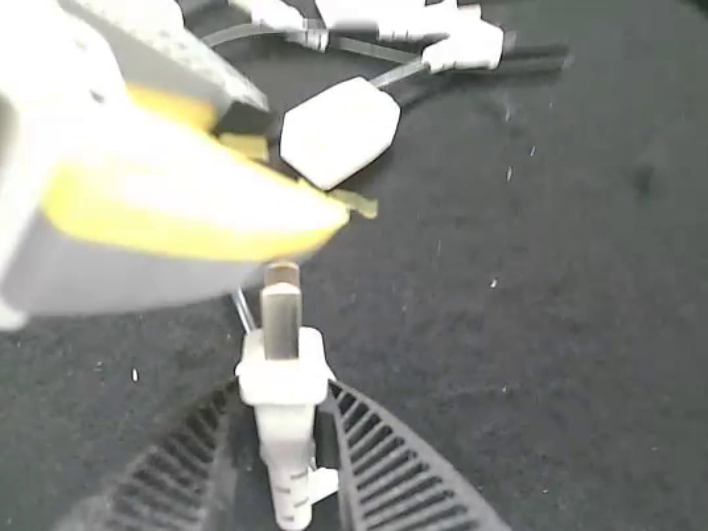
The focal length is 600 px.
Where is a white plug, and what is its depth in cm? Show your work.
Location: (341, 128)
Opposite edges: (316, 96), (364, 167)
Size in pixels = √((364 - 316)² + (167 - 96)²) = 86 px
Real size ≈ 3.7 cm
Distance from the camera = focal length · real size / size in pixels = 600 · 3.7 / 86 = 25.8 cm
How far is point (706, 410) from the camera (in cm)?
22.4
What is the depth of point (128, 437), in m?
0.192
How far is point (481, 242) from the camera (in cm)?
24.7
